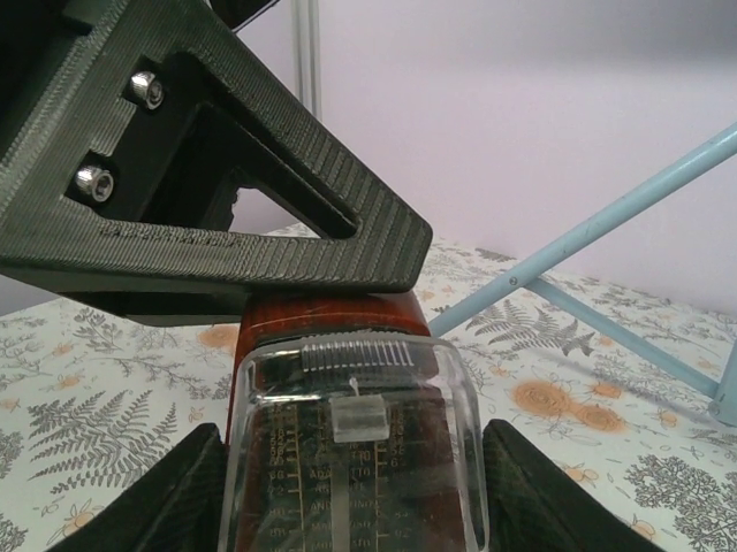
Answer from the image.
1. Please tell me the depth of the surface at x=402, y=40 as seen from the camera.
26.4 in or so.
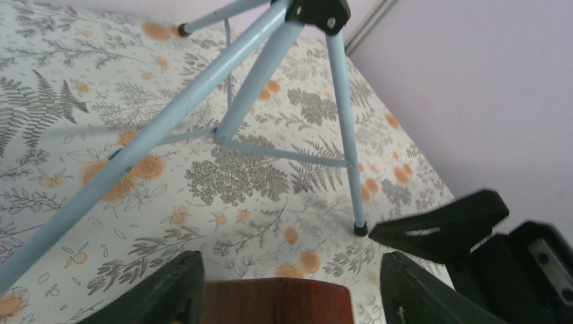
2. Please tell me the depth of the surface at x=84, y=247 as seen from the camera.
9.8 in or so.
